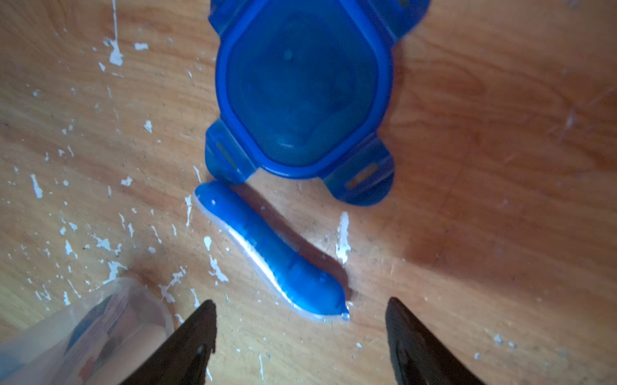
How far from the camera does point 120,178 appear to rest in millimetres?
156

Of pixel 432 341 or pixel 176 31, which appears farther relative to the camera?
pixel 176 31

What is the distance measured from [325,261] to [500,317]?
0.090 m

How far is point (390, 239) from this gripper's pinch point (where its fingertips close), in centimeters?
5.6

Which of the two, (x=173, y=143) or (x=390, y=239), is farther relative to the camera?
(x=173, y=143)

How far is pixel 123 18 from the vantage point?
12.8 cm

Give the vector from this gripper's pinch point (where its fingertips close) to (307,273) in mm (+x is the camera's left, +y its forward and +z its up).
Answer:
(-3, 24, 6)

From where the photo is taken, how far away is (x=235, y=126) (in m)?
0.116

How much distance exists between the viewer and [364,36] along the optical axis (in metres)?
0.093

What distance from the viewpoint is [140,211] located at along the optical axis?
0.516ft

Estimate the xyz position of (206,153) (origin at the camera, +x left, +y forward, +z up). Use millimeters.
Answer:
(56, 127, 19)

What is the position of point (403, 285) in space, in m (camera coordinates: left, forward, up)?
(-0.055, 0.118, -0.050)

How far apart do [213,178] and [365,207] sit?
0.093 metres

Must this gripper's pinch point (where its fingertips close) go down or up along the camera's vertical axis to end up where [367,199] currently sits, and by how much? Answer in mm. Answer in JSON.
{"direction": "up", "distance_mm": 45}

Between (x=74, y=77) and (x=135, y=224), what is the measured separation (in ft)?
0.335

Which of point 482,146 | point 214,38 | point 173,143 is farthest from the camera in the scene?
point 173,143

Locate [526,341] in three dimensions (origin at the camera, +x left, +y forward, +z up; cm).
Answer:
(-11.2, 10.8, -7.1)

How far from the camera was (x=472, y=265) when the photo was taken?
0.107 meters

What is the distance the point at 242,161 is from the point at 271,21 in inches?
2.55

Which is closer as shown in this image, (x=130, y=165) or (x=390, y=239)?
(x=390, y=239)

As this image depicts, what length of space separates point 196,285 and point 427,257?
15.3 cm

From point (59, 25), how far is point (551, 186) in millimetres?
288

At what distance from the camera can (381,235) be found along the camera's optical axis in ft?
0.378

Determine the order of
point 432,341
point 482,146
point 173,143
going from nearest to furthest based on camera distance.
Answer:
point 432,341 < point 482,146 < point 173,143

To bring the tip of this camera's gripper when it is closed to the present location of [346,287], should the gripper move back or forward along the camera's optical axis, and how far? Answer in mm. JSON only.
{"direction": "forward", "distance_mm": 32}

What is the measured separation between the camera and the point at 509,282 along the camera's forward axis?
0.104 m

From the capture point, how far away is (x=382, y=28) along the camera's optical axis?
9.3 cm
